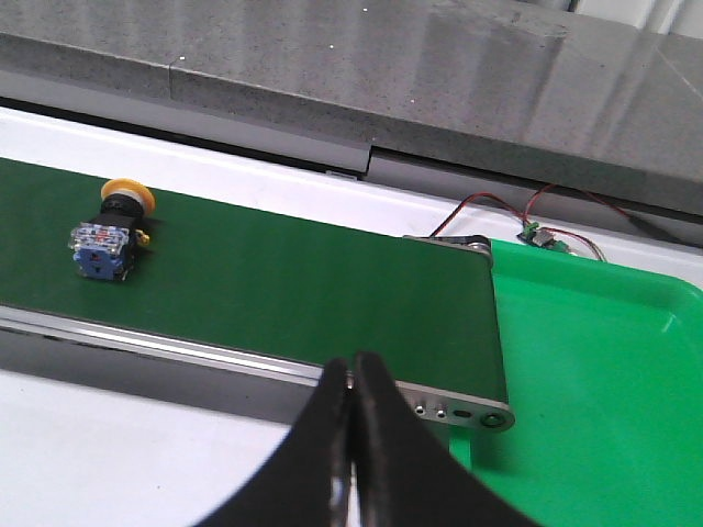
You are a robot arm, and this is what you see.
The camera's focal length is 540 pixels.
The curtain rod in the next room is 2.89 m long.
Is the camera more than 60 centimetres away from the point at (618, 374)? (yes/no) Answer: no
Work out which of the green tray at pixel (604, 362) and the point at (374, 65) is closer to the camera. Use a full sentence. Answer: When the green tray at pixel (604, 362) and the point at (374, 65) are compared by distance to the camera, the closer is the green tray at pixel (604, 362).
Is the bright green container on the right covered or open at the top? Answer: It is open at the top.
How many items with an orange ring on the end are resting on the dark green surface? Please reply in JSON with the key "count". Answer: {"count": 1}
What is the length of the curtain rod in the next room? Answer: 2.89 m
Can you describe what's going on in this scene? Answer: A dark green panel with metal edging sits on a white surface, with a small dark object that has an orange ring and a blue patterned end lying on it. To the right is a bright green tray, with some thin red wires and a small green part behind it. A speckled grey stone-like ledge runs across the back, and the dark tip of a gripper shows at the bottom.
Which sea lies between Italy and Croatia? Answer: The Adriatic Sea
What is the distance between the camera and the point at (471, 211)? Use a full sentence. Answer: The camera sees the point at (471, 211) at a depth of 62.5 centimetres.
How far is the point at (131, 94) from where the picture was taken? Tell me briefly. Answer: The point at (131, 94) is at a depth of 59.7 centimetres.
